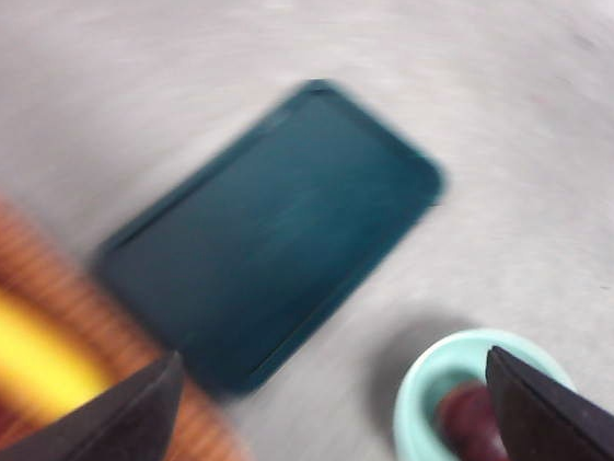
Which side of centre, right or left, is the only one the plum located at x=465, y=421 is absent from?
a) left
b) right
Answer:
a)
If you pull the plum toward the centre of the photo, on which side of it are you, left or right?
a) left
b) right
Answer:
a)
